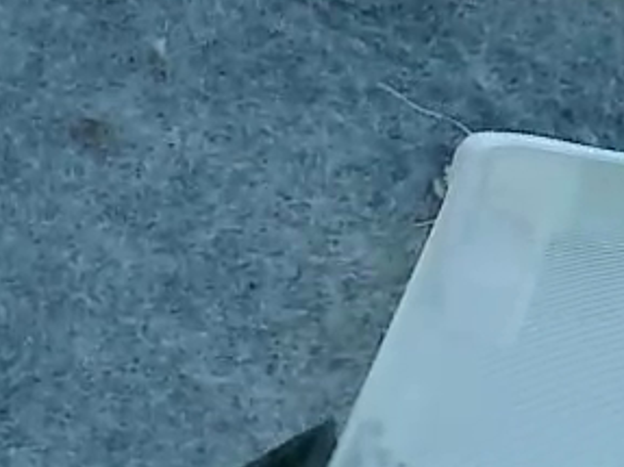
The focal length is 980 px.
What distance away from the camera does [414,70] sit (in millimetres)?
245

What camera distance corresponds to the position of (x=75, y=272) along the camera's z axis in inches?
9.86

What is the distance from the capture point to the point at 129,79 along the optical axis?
251 mm

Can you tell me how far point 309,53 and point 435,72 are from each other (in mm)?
32

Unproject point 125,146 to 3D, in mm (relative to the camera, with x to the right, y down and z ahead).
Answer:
(-46, -21, 250)

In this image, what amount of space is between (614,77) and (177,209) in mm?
113

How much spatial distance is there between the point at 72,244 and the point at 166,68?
0.163 feet

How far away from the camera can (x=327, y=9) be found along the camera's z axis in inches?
9.73

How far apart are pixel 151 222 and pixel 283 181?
0.115 feet

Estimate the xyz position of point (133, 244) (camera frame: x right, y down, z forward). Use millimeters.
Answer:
(-45, 3, 249)

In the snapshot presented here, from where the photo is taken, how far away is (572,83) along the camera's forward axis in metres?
0.241

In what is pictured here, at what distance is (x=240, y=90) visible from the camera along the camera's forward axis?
24.8cm

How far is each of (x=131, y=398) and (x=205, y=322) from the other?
0.027 m

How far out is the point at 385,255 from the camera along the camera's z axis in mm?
244

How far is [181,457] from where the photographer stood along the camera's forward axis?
0.809ft

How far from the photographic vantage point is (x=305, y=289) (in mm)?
245

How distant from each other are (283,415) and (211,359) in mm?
23

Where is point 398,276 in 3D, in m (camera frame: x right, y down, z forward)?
(0.022, 0.011, 0.243)
